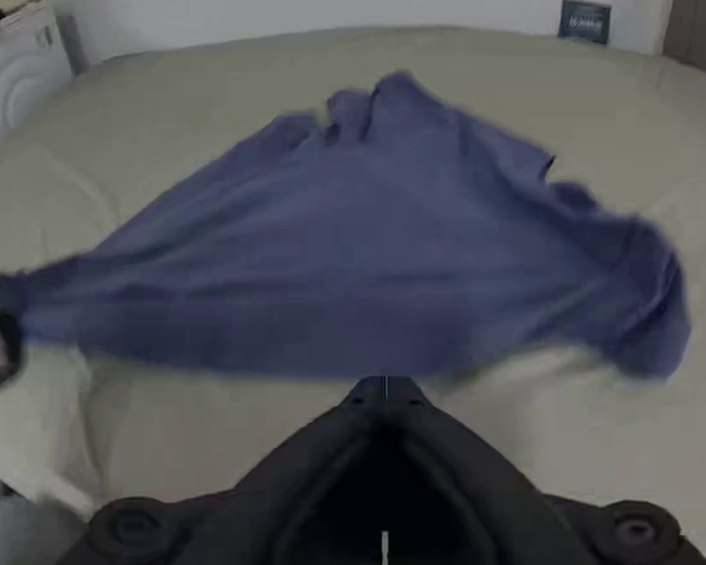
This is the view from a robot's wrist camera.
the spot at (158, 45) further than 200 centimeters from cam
no
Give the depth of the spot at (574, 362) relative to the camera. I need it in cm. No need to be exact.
22 centimeters
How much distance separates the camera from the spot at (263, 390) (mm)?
231 millimeters
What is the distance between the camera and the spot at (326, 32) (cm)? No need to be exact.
85 centimeters
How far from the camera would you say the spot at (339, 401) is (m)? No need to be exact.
0.22 meters
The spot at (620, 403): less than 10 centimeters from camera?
no
